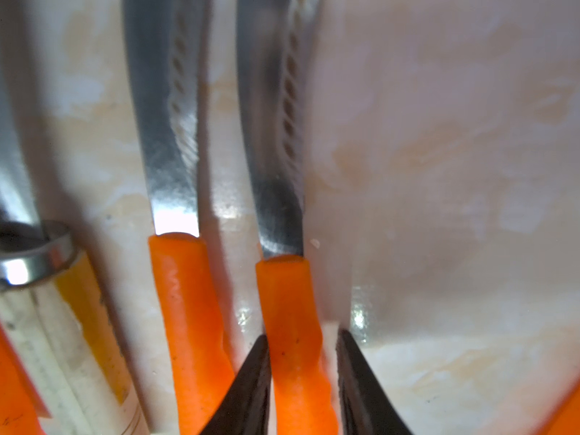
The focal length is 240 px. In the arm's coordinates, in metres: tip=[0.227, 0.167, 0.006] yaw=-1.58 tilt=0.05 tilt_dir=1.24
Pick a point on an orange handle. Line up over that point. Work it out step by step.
Orange handle: at (306, 415)
Going straight down, the gripper lands at: (306, 349)
Gap right in the image ≈ 0.001 m
Gap up in the image ≈ -0.013 m
Image right, in the arm's axes = (cos(yaw), sin(yaw)) = (cos(-1.58), sin(-1.58)) = (-0.009, -1.000)
Image up, in the arm's axes = (-sin(yaw), cos(yaw)) = (1.000, -0.009)
Move = gap right · image right + gap up · image up = 0.001 · (-0.009, -1.000) + (-0.013) · (1.000, -0.009) = (-0.013, -0.001) m
Target = tip + move = (0.227, 0.167) + (-0.013, -0.001) = (0.214, 0.166) m
Distance to move = √((-0.013)² + (-0.001)²) = 0.013 m
Lined up to begin with (within 0.02 m)? 0.013 < 0.02, so yes
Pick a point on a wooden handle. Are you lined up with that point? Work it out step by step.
Wooden handle: at (53, 314)
Going straight down, the gripper lands at: (306, 349)
Gap right in the image ≈ -0.071 m
Gap up in the image ≈ 0.031 m
Image right, in the arm's axes = (cos(yaw), sin(yaw)) = (cos(-1.58), sin(-1.58)) = (-0.009, -1.000)
Image up, in the arm's axes = (-sin(yaw), cos(yaw)) = (1.000, -0.009)
Move = gap right · image right + gap up · image up = -0.071 · (-0.009, -1.000) + 0.031 · (1.000, -0.009) = (0.032, 0.071) m
Target = tip + move = (0.227, 0.167) + (0.032, 0.071) = (0.259, 0.238) m
Distance to move = √(0.032² + 0.071²) = 0.078 m
Lined up (within 0.02 m)? 0.078 ≥ 0.02, so no
